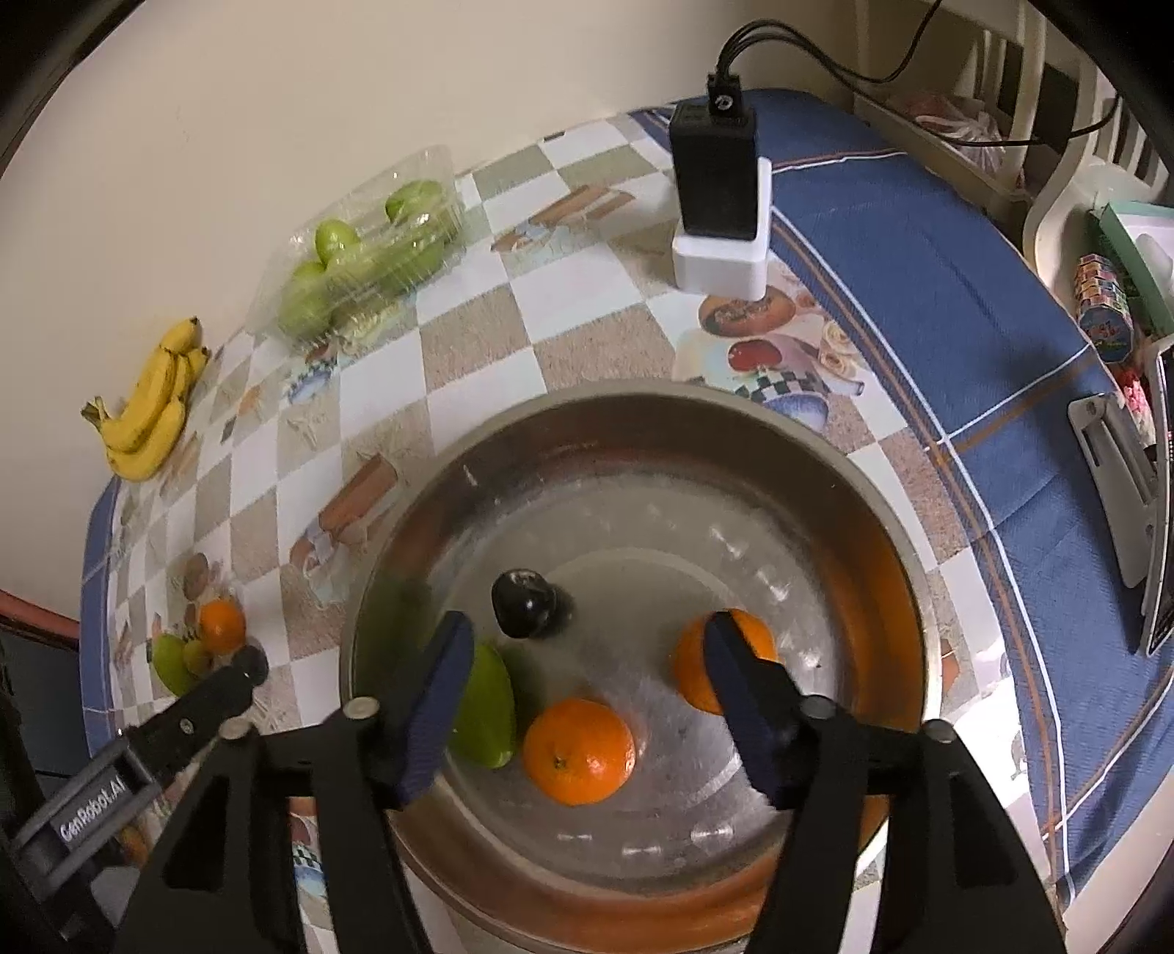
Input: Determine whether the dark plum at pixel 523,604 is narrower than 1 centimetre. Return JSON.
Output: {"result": false}
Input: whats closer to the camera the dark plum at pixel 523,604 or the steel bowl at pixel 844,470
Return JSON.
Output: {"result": "steel bowl"}
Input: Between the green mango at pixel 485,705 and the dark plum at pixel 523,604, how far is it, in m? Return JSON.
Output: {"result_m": 0.042}
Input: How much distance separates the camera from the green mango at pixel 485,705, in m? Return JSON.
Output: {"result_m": 0.152}
